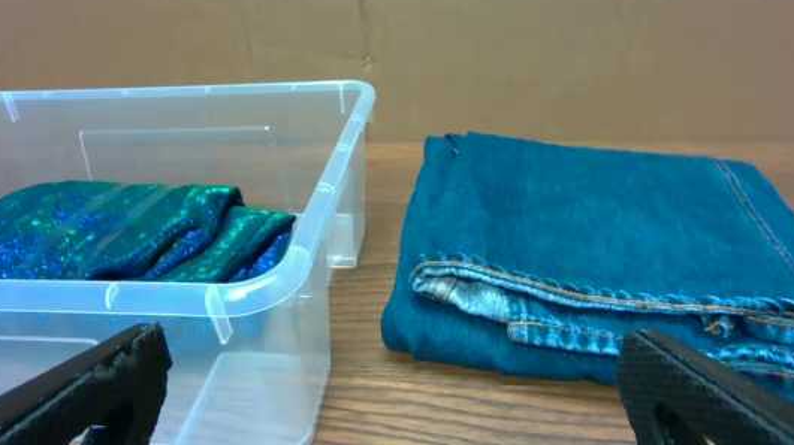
Would the test x < width / 2 evaluate to true for the cloth at pixel (573, 245)? Answer in JSON.
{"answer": "no"}

Ignoring the half of the frame that the part of the container at pixel (265, 138) is in, which half remains to look at, right or left? Answer in JSON.
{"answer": "right"}

